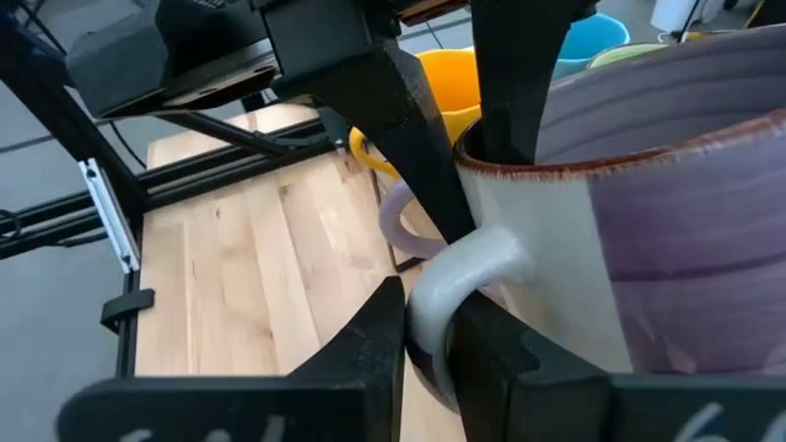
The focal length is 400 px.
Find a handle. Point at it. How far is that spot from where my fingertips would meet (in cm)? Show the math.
Where the fingertips would meet: pixel (427, 292), depth ≈ 10.9 cm
Handle: pixel (484, 259), depth ≈ 8.7 cm
Forward = object depth - fingertip depth = 8.7 - 10.9 = -2.2 cm
Right of the fingertips ≈ 1.0 cm
Down from the fingertips ≈ -1.1 cm
Straight-line distance = √(forward² + right² + down²) = √((-2.2)² + 1.0² + (-1.1)²) = 2.7 cm
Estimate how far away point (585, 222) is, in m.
0.07
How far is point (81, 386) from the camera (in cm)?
130.0
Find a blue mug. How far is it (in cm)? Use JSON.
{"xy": [598, 32], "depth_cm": 31.4}
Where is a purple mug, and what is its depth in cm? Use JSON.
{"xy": [626, 241], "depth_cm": 7.0}
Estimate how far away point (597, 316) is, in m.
0.08
